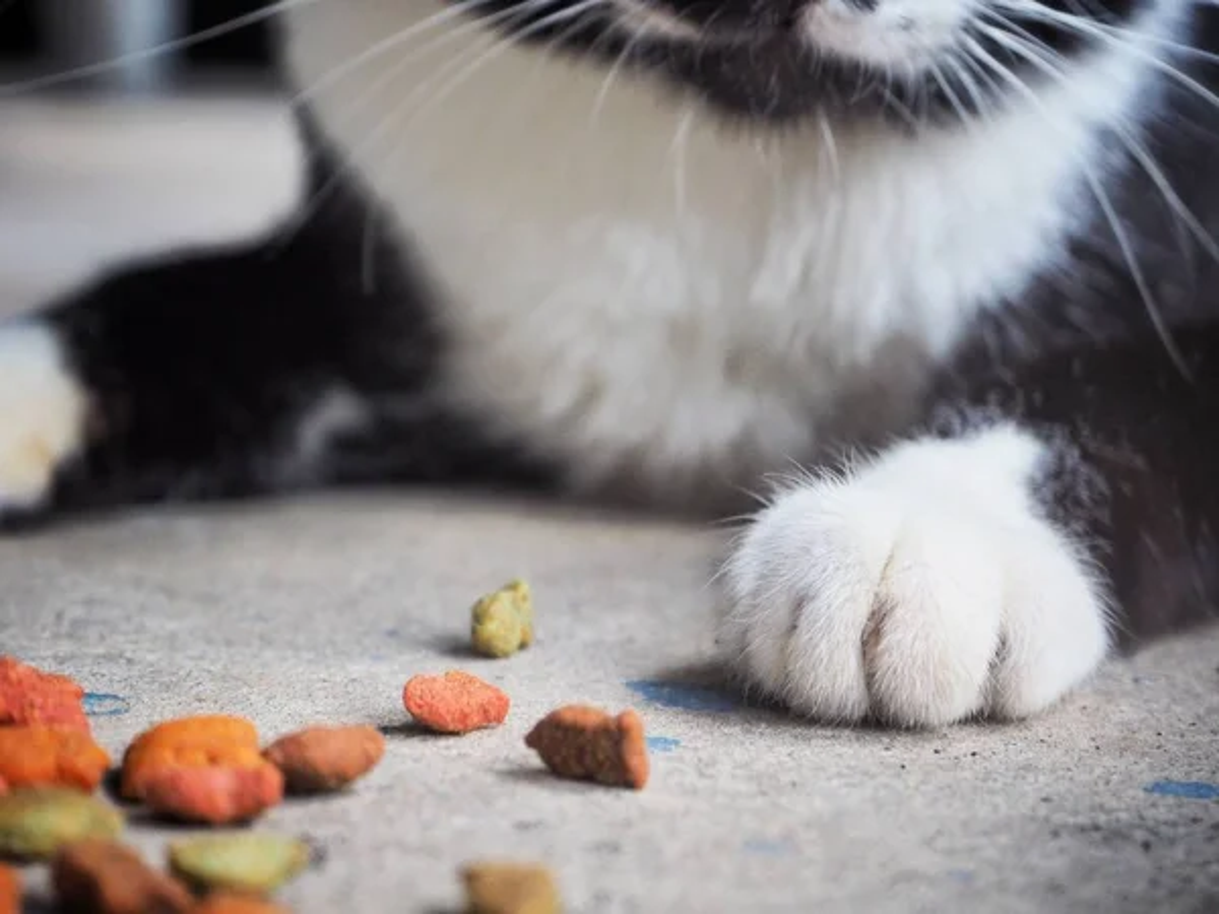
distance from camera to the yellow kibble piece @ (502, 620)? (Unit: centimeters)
26.2 centimeters.
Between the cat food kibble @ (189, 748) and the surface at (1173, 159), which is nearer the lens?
The cat food kibble @ (189, 748).
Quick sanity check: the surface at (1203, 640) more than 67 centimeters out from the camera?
No.
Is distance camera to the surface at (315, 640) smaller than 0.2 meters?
No.
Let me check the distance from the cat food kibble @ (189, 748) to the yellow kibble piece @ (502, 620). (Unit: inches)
2.1 inches.
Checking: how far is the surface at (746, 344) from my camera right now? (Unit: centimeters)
31.2 centimeters.
